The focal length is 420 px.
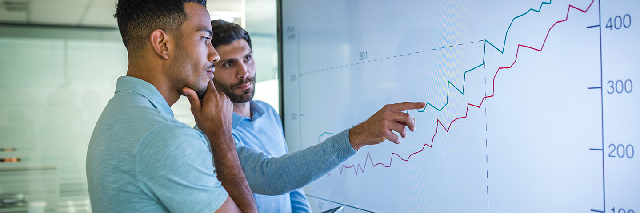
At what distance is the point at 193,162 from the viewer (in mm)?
731

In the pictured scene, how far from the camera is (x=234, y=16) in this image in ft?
7.06

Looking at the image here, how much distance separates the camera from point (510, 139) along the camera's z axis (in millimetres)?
968

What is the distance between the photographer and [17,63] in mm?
1899

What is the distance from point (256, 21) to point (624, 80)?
1.68 meters

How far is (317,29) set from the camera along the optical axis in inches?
68.9

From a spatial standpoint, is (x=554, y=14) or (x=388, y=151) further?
(x=388, y=151)

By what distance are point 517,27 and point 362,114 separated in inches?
24.8

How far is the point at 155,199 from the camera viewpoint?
0.76m

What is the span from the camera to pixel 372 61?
1.40m

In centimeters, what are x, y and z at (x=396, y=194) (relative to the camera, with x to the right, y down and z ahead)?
(24, 28, 131)

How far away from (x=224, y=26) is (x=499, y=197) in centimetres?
111

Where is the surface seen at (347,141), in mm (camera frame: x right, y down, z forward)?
(69, 89, 1043)

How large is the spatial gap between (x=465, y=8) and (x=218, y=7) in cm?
141

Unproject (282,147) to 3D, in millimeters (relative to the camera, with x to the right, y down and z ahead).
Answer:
(-149, 163, 1651)

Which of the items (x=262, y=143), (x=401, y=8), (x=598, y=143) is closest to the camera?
(x=598, y=143)

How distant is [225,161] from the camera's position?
112 centimetres

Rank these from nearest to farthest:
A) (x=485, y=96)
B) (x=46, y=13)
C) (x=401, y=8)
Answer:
(x=485, y=96) < (x=401, y=8) < (x=46, y=13)

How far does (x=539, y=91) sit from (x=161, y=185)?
0.80 metres

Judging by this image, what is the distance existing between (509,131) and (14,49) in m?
2.08

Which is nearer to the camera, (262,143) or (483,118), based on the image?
(483,118)

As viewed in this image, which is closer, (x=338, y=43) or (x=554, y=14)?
(x=554, y=14)

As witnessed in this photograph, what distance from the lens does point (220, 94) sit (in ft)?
3.90
